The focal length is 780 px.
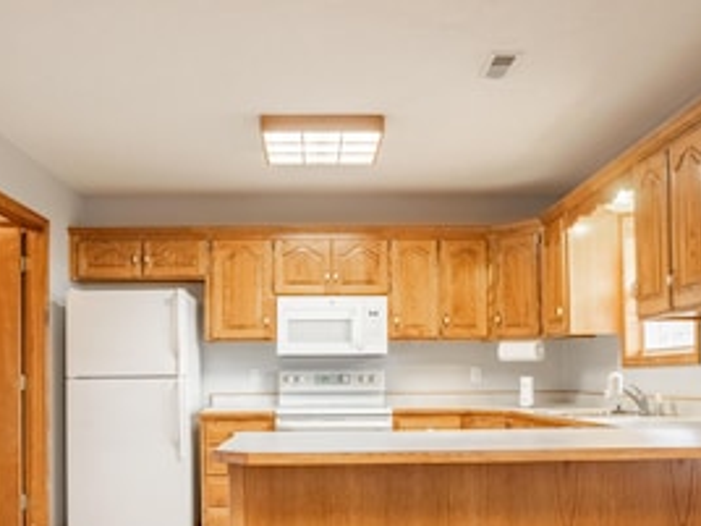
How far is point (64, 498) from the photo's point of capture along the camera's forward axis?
16.4ft

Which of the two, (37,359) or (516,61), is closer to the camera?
(516,61)

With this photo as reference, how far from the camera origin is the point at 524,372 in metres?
5.76

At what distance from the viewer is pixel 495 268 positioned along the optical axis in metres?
5.48

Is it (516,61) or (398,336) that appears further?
(398,336)

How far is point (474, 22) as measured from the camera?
3.04 meters

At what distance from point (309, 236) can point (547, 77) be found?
7.51 ft

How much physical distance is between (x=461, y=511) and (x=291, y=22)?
185 cm

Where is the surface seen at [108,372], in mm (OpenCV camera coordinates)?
(-1542, 712, 4923)

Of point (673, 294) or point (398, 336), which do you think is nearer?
point (673, 294)

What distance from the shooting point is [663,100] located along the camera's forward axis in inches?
155

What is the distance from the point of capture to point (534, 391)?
5.77 meters

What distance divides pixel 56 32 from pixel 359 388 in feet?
10.7

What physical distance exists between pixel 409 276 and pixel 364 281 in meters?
0.31

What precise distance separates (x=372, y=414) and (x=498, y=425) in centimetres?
85

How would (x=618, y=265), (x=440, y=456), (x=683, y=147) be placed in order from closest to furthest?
1. (x=440, y=456)
2. (x=683, y=147)
3. (x=618, y=265)

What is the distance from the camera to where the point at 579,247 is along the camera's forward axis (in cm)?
476

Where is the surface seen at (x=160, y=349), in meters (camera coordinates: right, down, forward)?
(-1.21, 0.56, 4.94)

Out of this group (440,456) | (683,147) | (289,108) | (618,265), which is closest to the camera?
(440,456)

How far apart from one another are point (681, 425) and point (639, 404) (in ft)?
3.92

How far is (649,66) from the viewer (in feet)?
11.5

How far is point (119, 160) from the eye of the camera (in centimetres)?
481

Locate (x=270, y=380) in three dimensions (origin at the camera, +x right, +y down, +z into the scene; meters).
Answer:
(-0.58, 0.87, 5.65)
